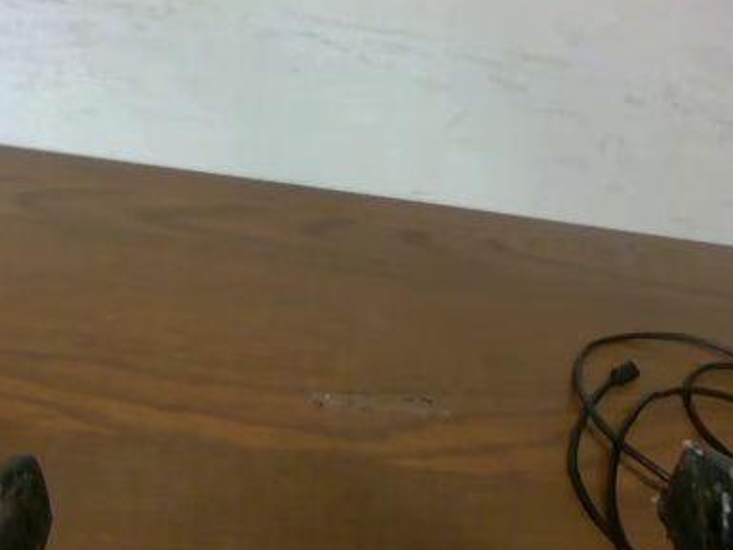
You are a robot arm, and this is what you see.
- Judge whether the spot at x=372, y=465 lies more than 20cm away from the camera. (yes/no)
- Yes.
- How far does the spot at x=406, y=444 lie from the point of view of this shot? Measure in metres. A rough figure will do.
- 0.33m.
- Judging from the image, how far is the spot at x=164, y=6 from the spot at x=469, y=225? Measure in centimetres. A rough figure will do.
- 33cm.
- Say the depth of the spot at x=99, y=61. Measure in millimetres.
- 545mm.
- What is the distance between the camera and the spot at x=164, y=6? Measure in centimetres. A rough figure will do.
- 53cm.
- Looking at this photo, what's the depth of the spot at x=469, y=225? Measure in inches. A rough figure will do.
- 23in.
